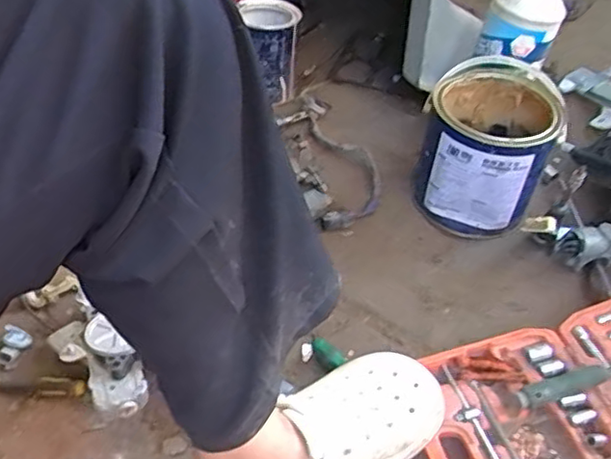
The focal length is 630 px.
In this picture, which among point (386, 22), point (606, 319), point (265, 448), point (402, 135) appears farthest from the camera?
point (386, 22)

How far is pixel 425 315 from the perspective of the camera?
73.6 cm

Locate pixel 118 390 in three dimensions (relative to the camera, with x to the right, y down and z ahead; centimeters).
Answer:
(-18.1, 15.5, 60.9)

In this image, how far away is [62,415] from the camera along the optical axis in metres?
0.643

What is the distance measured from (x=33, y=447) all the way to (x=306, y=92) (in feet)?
2.172

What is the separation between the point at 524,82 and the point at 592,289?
0.265m

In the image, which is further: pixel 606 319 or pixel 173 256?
pixel 606 319

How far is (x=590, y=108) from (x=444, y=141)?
1.243 feet

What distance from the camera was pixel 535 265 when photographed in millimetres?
771

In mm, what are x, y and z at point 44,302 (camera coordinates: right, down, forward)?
(-301, 84, 729)

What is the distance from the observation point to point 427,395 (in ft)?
1.901

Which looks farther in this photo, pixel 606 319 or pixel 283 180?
pixel 606 319

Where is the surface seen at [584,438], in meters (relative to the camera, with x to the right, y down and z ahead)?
(0.267, 0.200, 0.604)

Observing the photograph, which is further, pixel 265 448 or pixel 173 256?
pixel 265 448

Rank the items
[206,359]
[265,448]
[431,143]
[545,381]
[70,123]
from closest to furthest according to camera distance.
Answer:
[70,123], [206,359], [265,448], [545,381], [431,143]

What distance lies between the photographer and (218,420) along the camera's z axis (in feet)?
1.514

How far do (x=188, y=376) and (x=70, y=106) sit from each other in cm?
21.0

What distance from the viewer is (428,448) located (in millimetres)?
597

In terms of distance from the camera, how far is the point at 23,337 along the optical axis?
27.10 inches

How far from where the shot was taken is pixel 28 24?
258 millimetres

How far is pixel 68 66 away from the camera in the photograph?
26.4 cm

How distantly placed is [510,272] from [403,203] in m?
0.169

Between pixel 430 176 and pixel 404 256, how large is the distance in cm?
10.7
